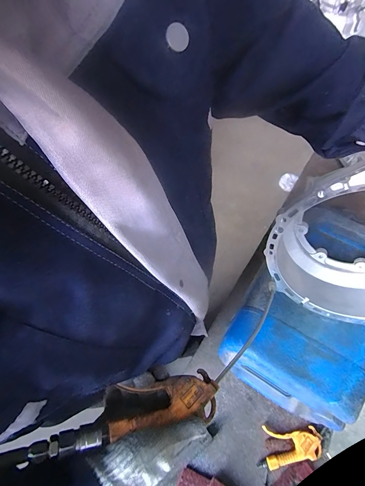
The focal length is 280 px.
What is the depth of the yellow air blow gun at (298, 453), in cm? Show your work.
Edge pixels: (264, 458), (319, 458)
True size ≈ 13.0 cm
Size in the image = 319 − 264 = 55 px
Depth = focal length × true size / size in the image = 280 × 13.0 / 55 = 66.2 cm
